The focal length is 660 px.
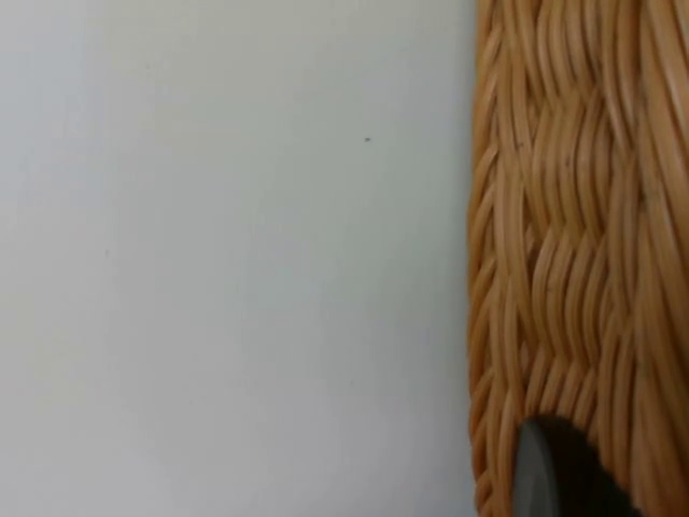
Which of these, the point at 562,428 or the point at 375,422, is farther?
the point at 375,422

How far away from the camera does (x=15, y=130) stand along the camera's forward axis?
0.146 meters

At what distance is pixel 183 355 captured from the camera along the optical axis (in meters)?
0.167

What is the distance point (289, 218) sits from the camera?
0.580 feet

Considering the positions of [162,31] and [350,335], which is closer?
[162,31]

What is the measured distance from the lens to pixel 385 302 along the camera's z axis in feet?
0.617

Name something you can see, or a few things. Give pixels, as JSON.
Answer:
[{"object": "basket", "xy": [581, 237]}]

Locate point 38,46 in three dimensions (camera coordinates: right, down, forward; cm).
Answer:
(-6.9, -4.9, 14.7)

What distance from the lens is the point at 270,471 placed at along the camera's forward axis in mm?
180

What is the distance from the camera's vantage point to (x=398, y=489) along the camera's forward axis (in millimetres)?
196

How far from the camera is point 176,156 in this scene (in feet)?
0.535

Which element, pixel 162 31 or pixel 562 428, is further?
pixel 162 31

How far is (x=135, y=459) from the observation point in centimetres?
16.2

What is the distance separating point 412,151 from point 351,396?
72mm

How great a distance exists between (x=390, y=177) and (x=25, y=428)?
111 millimetres

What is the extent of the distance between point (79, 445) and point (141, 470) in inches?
0.64

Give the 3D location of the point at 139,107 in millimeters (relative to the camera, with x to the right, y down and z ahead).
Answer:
(-50, -39, 158)

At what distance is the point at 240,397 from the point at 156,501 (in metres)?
0.032
